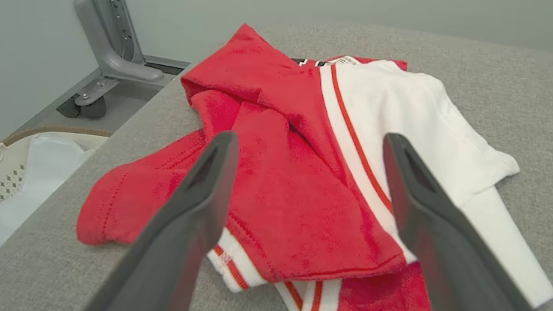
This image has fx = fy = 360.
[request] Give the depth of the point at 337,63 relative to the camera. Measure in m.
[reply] Approx. 0.269m.
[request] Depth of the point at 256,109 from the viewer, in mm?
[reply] Approx. 230mm.
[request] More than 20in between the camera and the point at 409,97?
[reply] No.
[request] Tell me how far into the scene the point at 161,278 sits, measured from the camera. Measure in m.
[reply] Approx. 0.068m.
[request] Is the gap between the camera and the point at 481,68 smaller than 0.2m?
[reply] No.
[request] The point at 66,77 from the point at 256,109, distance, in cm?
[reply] Approx. 70.5cm.
